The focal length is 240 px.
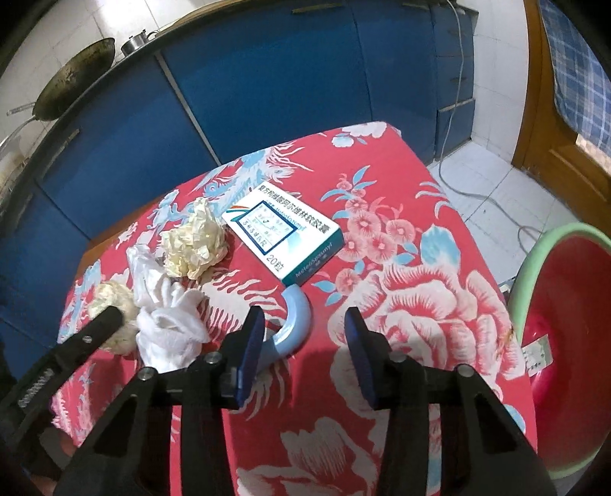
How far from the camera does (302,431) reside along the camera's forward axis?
99mm

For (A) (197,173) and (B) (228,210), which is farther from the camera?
(A) (197,173)

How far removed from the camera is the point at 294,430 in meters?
0.10

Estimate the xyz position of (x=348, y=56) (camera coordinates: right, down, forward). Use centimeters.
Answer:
(11.7, -50.9, 44.0)

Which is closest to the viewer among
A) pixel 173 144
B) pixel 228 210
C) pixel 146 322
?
pixel 146 322

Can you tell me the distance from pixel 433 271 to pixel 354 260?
5.2 cm

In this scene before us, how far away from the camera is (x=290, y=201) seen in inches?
6.62

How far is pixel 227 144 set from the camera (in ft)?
1.56

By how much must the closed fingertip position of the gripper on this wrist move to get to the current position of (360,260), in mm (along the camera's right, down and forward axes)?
(36, -32, 19)

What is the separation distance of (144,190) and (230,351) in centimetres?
51.2

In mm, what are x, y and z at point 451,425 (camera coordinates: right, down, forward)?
(48, 56, 49)

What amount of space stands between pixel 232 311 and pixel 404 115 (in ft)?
2.73

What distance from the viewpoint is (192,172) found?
18.68 inches

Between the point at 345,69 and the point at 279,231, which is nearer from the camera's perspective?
the point at 279,231

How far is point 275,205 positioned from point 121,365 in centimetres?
20.8

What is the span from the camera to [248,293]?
0.16 metres

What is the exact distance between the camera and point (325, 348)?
0.12 m

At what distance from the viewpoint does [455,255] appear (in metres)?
0.13

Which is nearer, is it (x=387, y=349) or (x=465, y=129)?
(x=387, y=349)

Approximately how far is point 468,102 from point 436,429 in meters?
1.30

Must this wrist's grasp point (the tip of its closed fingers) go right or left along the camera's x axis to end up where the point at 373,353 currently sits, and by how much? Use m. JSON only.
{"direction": "right", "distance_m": 0.025}

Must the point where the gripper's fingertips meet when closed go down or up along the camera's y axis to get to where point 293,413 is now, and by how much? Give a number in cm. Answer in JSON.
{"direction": "down", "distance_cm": 5.1}

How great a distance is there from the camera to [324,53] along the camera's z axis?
41.3 centimetres

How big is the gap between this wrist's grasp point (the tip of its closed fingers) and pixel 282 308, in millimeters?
21

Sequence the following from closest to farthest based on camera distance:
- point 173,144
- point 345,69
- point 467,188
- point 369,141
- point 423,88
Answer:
1. point 369,141
2. point 173,144
3. point 345,69
4. point 423,88
5. point 467,188

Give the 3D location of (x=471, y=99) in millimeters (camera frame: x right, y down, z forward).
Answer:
(844, -774, 755)

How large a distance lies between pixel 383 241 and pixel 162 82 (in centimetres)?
48.6
